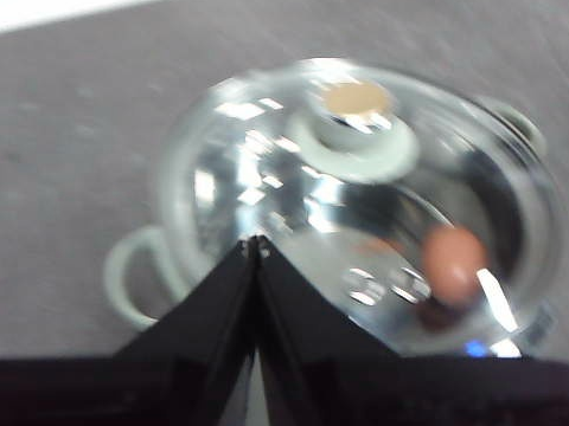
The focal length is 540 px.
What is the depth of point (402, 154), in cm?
30.2
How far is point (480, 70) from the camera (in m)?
0.640
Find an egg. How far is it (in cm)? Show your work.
Pixel: (454, 253)
Edge pixels: (455, 226), (455, 307)
Size in the image = 307 − 226 = 81 px
Actual size ≈ 5.3 cm
Distance = focal length × actual size ÷ size in the image = 540 × 5.3 ÷ 81 = 35.3 cm
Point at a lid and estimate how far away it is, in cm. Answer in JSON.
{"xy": [402, 197], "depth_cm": 40.0}
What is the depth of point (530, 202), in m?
0.324
